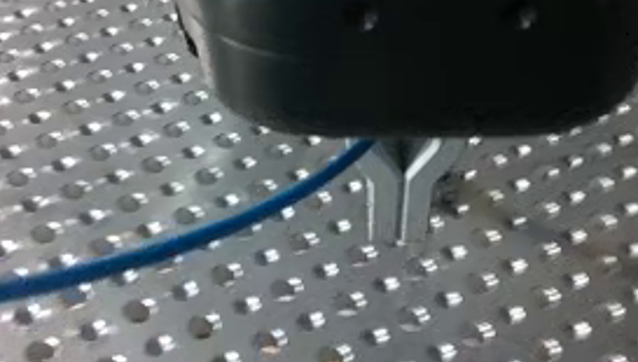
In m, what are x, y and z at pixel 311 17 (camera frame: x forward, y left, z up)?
(0.078, 0.001, 0.018)

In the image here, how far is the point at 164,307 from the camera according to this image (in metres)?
0.216

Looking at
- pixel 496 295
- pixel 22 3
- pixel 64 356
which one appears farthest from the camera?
pixel 22 3

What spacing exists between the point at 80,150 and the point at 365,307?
0.393 feet

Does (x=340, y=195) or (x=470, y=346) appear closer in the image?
(x=470, y=346)

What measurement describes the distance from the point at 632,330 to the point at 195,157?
0.526ft

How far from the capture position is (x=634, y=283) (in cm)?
23.2

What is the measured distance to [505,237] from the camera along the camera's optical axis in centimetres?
24.3

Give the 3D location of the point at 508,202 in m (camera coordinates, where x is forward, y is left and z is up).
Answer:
(0.255, -0.069, -0.008)

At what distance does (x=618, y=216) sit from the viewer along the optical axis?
0.253 metres

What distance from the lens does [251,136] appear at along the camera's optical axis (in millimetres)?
271

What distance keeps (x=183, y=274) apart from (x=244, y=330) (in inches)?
1.11

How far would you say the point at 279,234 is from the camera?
9.38 inches

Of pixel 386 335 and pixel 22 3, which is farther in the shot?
pixel 22 3

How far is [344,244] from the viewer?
0.778 feet

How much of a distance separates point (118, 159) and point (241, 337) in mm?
87

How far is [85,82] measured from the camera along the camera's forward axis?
0.943 feet

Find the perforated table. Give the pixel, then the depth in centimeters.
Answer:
[52,71], 29.6 centimeters
